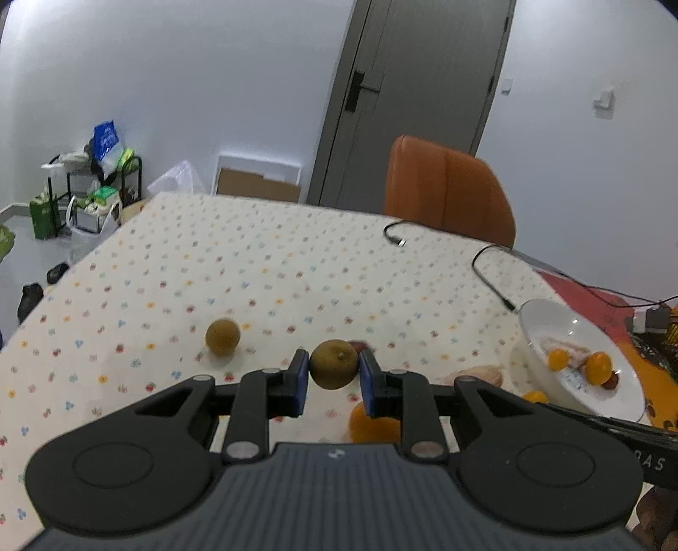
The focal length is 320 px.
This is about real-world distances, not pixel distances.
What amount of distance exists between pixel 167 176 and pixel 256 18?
3.099ft

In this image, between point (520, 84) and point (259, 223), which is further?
point (520, 84)

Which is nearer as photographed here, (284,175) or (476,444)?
(476,444)

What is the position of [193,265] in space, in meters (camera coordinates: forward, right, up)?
(0.305, -0.148, 0.018)

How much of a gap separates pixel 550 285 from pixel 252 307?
1.788 ft

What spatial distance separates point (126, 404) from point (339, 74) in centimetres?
165.9

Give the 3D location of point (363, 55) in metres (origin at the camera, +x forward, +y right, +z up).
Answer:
(1.305, 0.139, 1.164)

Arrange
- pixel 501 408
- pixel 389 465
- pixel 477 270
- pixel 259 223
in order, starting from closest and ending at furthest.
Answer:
pixel 389 465 < pixel 501 408 < pixel 259 223 < pixel 477 270

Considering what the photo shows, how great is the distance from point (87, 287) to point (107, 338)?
79 mm

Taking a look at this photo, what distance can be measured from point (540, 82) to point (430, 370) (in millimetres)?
1581

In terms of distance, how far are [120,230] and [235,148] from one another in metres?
1.390

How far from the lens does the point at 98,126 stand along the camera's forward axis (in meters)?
1.129

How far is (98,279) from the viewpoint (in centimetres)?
24.4

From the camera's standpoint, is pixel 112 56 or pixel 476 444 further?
pixel 112 56

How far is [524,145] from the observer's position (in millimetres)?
1214

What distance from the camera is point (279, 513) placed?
0.138 ft

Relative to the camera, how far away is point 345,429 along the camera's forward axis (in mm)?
192

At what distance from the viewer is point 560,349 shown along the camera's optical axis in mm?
280

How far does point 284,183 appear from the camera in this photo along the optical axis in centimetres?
159.6

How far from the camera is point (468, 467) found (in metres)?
0.051

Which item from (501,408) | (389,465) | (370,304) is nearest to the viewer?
(389,465)

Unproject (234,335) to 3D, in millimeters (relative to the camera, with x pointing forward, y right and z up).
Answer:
(219, -73, -37)

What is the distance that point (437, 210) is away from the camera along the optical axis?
28.44 inches
